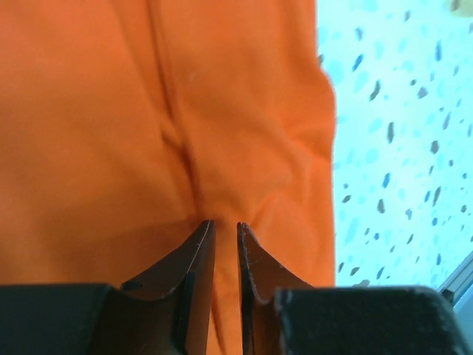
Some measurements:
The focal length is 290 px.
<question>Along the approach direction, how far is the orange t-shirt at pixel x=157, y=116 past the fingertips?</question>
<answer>0.028 meters</answer>
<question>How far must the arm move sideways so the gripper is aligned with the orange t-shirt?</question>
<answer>left: 0.030 meters</answer>
